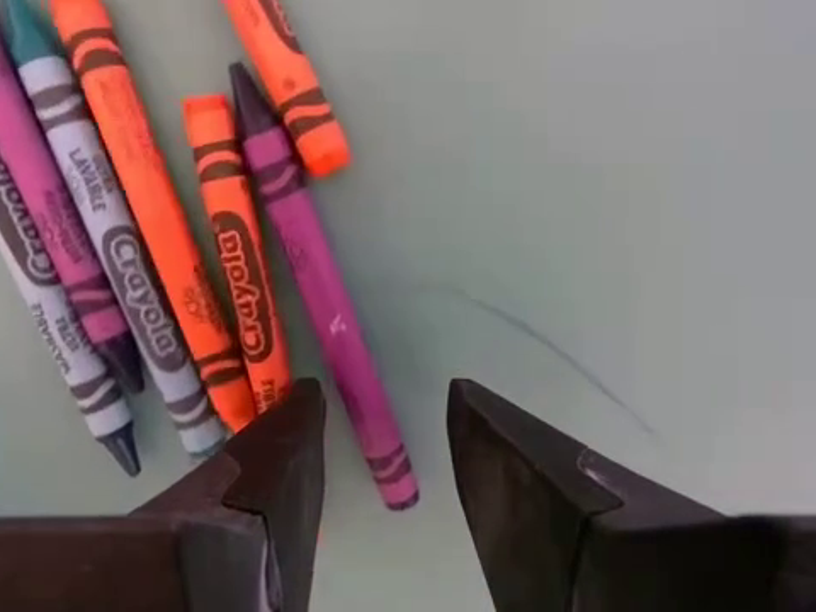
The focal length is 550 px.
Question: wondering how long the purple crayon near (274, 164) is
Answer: 8.5 centimeters.

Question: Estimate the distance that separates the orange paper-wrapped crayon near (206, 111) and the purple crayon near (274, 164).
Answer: 1.4 centimeters.

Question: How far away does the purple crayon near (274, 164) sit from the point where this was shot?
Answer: 9.1 centimeters.

